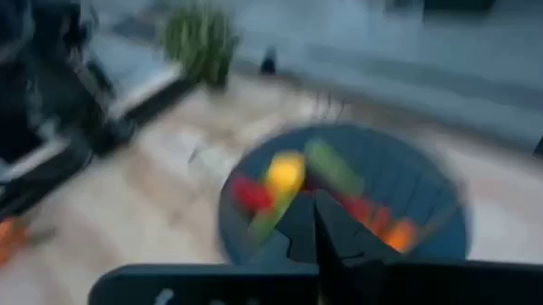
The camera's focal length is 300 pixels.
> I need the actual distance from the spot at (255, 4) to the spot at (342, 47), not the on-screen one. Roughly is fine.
1.54 m
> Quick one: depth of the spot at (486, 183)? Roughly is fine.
0.44 m
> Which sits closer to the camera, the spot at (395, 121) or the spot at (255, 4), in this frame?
the spot at (395, 121)
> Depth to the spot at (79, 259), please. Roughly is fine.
0.48 m
